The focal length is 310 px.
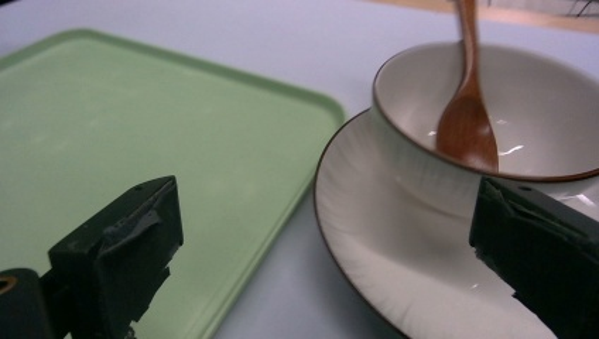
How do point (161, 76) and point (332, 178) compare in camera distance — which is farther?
point (161, 76)

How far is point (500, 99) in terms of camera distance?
0.191 meters

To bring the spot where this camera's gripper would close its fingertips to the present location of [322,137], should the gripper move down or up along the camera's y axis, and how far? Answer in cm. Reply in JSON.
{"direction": "up", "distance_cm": 3.3}

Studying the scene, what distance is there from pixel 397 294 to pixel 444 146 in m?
0.087

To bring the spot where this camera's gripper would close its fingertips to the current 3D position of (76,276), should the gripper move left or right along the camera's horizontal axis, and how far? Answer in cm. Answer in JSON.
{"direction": "left", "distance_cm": 5.0}

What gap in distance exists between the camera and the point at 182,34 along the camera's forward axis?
372 mm

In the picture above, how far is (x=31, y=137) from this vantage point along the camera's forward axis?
25.6 cm

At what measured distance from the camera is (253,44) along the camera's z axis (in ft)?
1.139

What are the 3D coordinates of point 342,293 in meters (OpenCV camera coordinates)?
(0.024, 0.066, 0.165)

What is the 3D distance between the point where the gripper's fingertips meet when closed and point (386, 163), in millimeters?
64

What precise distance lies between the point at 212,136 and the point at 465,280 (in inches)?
7.77

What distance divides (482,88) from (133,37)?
38.5 cm

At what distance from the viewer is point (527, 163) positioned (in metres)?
0.175

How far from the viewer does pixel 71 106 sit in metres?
0.282

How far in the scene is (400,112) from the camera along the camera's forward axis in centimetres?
19.9

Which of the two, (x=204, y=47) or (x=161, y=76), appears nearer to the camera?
(x=161, y=76)

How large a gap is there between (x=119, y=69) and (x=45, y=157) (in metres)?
0.124

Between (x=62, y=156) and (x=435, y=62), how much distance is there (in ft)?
0.928

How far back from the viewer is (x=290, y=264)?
17.6 centimetres

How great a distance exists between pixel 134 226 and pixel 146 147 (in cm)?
19.4

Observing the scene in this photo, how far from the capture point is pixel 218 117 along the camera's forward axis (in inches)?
10.24

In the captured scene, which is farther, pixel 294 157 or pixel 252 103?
pixel 252 103

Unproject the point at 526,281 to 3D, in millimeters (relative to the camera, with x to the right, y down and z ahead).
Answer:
(55, 27, 74)

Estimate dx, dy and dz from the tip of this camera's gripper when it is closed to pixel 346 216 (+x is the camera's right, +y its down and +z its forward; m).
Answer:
(0.019, 0.019, 0.067)

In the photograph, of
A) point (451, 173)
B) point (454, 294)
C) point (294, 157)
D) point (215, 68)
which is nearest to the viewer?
point (451, 173)

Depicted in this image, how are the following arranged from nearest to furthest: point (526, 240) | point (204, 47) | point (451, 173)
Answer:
point (526, 240) < point (451, 173) < point (204, 47)

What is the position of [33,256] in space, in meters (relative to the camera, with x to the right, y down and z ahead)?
(-0.160, 0.052, 0.184)
